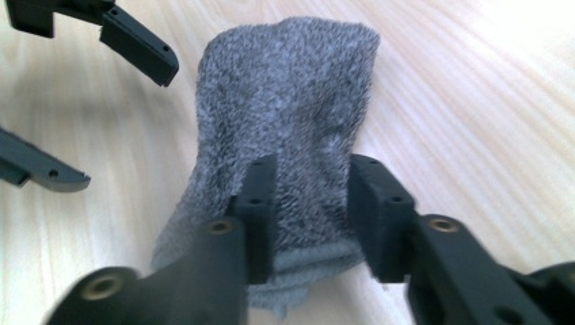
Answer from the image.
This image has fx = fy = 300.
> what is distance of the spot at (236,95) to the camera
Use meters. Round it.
0.14
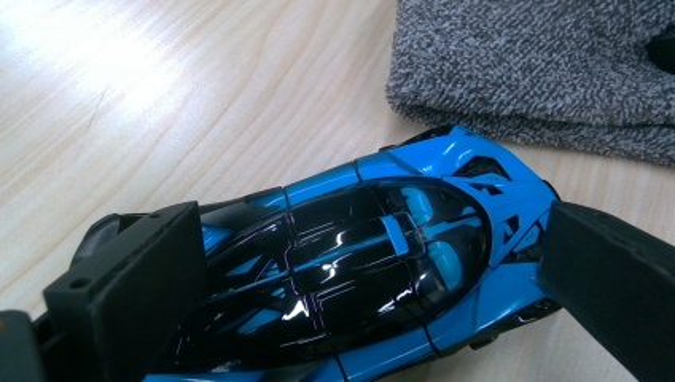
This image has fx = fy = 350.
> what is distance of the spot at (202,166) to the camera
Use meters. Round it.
0.15
